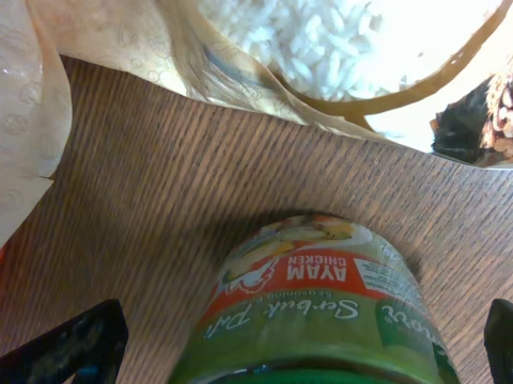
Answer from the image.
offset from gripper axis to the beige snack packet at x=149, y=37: left 4.0 cm, then up 7.0 cm
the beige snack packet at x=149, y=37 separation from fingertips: 8.4 cm
